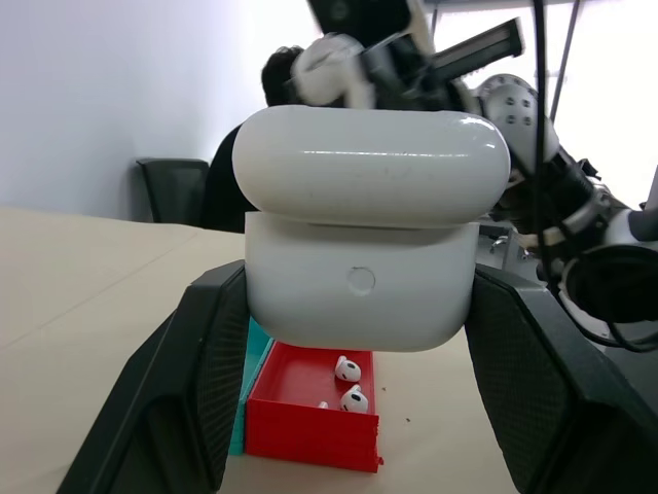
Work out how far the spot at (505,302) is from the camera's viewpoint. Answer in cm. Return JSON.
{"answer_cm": 7.7}
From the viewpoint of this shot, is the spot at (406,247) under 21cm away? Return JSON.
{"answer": true}
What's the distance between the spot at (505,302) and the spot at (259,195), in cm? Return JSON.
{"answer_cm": 5.1}
